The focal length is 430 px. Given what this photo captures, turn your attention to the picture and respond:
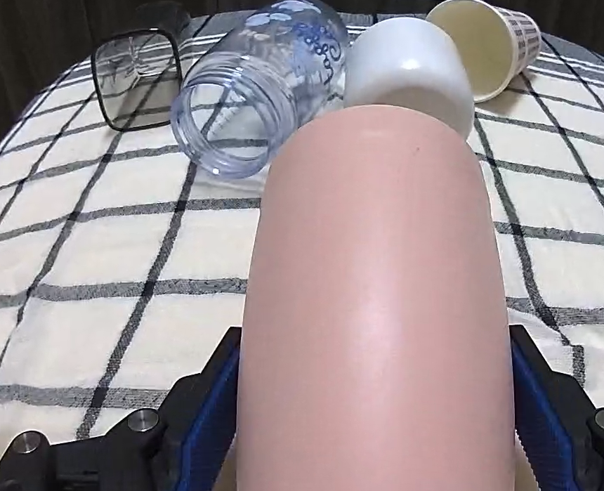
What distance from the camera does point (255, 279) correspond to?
0.106 metres

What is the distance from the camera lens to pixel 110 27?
940mm

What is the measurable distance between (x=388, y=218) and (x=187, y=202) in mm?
140

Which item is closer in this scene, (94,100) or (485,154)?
(485,154)

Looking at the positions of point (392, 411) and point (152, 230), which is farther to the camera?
point (152, 230)

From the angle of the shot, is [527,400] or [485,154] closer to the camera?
[527,400]

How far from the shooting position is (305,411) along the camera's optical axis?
0.250 ft

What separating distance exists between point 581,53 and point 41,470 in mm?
505

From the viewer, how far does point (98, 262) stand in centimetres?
18.3

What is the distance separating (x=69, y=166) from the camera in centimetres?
24.2

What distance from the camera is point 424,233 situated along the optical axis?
9.2cm

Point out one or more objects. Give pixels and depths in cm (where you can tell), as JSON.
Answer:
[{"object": "white cup", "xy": [414, 73], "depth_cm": 17.7}, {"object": "clear plastic jar", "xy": [264, 84]}, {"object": "pink cup", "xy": [376, 301], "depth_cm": 8.4}, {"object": "paper cup", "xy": [484, 44], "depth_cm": 23.9}, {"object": "smoky square glass", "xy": [136, 69]}]

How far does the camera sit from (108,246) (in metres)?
0.191

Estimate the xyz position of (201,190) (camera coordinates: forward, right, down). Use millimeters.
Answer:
(216, -52, -28)

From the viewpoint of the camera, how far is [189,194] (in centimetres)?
21.3

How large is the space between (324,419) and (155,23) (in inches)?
9.88

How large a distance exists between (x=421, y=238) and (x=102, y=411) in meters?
0.120

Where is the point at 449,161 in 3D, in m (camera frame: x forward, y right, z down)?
(0.107, 0.038, -0.022)
